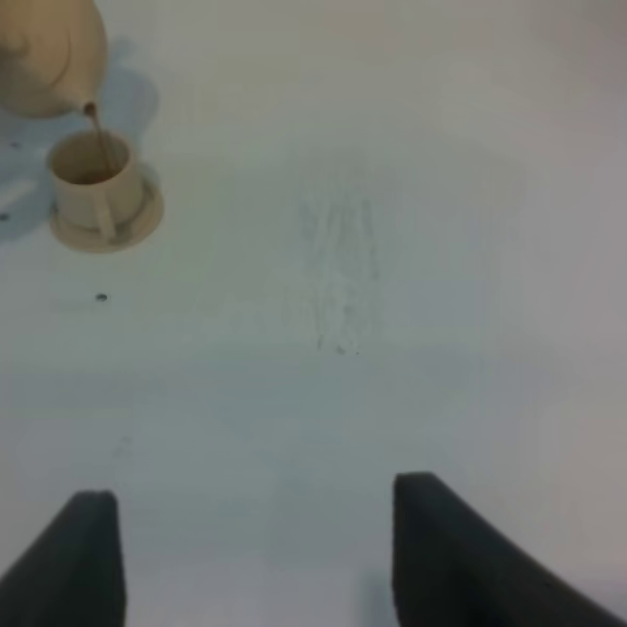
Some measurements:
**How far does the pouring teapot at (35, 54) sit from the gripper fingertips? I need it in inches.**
About 12.2 inches from the pouring teapot at (35, 54).

